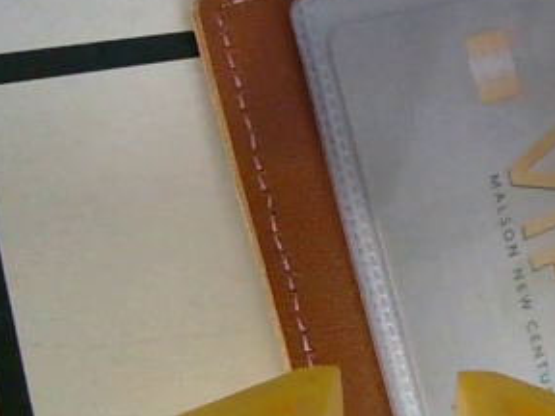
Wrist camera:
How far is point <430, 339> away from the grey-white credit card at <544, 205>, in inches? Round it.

1 in

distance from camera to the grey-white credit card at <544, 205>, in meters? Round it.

0.12 m

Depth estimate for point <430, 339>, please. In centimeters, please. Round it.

11 cm

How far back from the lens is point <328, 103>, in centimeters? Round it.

11 cm

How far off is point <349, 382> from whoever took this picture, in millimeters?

113 mm

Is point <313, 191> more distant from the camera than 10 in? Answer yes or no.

no

